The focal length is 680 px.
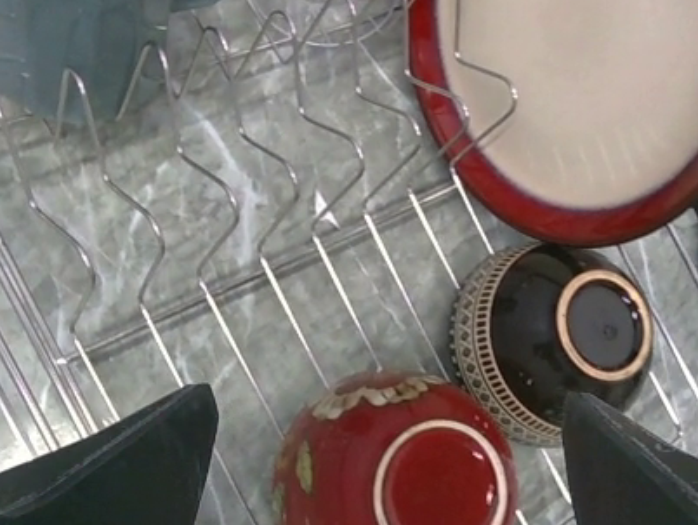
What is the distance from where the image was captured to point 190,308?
35.1 cm

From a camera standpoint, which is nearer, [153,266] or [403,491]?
[403,491]

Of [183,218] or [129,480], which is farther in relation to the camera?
[183,218]

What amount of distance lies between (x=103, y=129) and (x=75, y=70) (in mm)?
84

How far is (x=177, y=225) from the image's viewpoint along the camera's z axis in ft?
1.19

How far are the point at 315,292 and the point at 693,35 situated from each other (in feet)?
0.71

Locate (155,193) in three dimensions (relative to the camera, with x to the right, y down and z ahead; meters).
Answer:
(-0.098, -0.034, 0.363)

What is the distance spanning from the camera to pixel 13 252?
33.7 cm

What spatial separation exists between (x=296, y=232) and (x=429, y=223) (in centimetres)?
7.9

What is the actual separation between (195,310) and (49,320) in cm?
6.7

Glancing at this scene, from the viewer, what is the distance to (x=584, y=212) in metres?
0.32

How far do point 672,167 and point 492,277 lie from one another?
101 mm

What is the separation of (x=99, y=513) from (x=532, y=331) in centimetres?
24.9

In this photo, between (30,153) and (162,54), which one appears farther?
(30,153)

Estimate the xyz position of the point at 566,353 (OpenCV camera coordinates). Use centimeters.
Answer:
(10.1, 4.2, 30.5)

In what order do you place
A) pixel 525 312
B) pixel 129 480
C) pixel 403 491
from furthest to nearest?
pixel 525 312 → pixel 403 491 → pixel 129 480

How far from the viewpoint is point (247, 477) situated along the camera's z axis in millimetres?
336

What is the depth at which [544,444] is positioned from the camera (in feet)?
1.10

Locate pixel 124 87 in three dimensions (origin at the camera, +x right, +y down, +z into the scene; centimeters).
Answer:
(-9.5, -7.4, 30.7)

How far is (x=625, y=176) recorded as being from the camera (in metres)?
0.30

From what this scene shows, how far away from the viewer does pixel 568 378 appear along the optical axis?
307 mm

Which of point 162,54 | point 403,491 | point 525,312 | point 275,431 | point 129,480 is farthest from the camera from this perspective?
point 275,431

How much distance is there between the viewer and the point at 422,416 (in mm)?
277
